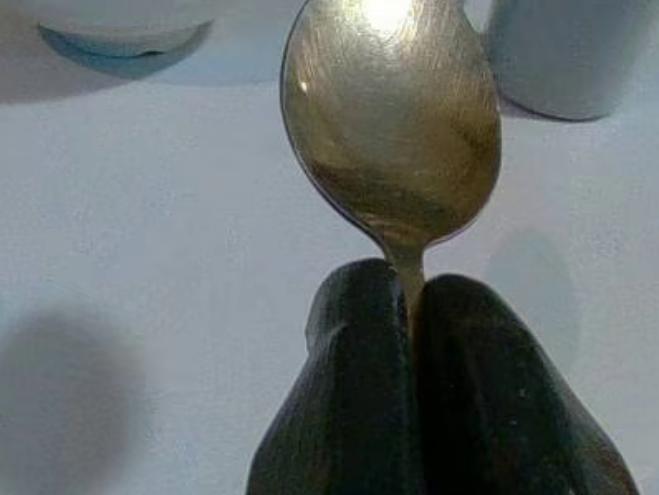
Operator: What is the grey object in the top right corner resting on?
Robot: It is resting on a white surface.
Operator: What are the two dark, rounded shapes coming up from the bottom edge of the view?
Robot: Black gripper fingers
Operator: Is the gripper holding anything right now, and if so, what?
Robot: Yes, the gripper is holding a metal spoon by its handle.
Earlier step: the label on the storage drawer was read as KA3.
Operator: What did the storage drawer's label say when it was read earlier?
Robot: The storage drawer's label said KA3.
Operator: Is the surface at (10, 313) less than 10 cm from the camera? (Y/N)
Robot: N
